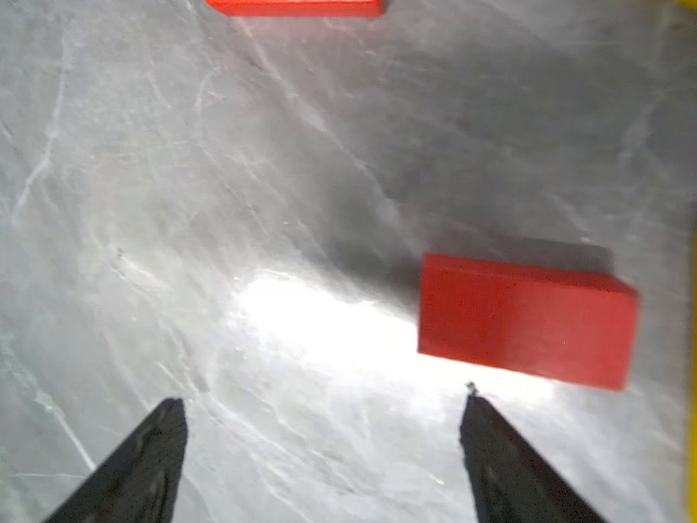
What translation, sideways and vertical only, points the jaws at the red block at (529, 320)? 6.7 centimetres to the right, 0.9 centimetres up
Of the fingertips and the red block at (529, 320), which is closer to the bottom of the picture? the fingertips
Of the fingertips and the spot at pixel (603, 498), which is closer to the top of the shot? the fingertips
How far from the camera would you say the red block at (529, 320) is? 11.4 centimetres
